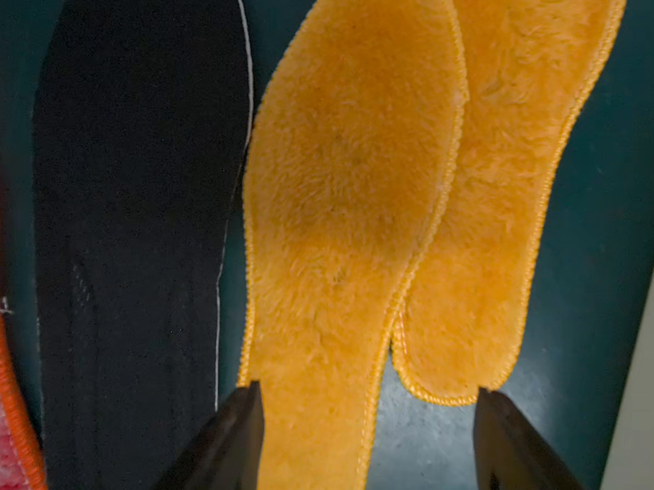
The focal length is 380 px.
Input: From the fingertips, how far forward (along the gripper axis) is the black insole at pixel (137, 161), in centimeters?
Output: 7.5 centimetres.
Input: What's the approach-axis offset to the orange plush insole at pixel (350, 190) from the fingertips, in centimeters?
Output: 6.6 centimetres.
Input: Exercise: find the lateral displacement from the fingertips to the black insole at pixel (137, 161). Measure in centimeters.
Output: Left 9.0 centimetres.
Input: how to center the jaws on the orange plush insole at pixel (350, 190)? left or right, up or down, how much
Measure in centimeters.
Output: Left 0.8 centimetres, then up 2.6 centimetres.
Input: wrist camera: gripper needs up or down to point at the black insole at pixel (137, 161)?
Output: Up.
